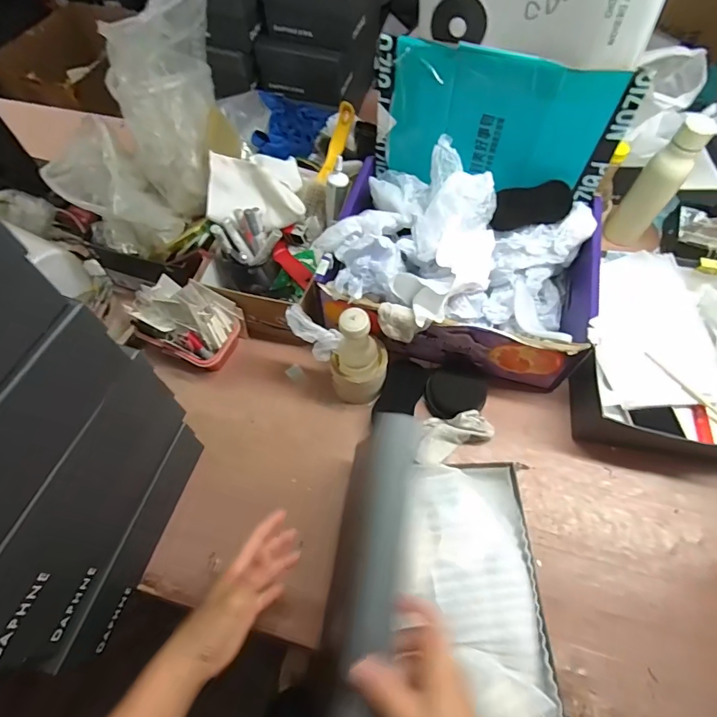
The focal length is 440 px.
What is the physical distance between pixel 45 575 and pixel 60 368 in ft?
0.69

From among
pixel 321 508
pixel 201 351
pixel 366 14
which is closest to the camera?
pixel 321 508

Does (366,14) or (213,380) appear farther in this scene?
(366,14)

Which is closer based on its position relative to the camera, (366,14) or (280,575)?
(280,575)

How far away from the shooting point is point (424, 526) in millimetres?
540

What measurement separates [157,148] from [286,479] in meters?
0.55

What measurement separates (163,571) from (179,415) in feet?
0.71

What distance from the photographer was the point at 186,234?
774 mm

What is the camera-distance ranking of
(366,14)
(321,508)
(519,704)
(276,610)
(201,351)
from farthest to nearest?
1. (366,14)
2. (201,351)
3. (321,508)
4. (276,610)
5. (519,704)

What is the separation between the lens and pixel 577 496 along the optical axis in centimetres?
63.9

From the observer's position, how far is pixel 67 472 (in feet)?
1.33

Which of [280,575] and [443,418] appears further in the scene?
[443,418]

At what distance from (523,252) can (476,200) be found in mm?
116

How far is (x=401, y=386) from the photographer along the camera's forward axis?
76.2 cm

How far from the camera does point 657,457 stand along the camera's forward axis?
662 millimetres

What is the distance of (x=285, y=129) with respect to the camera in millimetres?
849

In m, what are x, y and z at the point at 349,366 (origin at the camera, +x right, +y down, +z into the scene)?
(-0.013, 0.012, 0.631)

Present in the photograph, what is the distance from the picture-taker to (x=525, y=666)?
47.3 centimetres

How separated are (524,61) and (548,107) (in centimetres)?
7.1

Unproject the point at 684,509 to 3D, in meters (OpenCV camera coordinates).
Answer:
(0.463, 0.215, 0.629)

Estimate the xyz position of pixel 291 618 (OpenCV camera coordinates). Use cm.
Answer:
(-8.7, 33.9, 57.6)

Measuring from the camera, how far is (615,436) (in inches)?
26.34

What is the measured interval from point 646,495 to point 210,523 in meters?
0.63
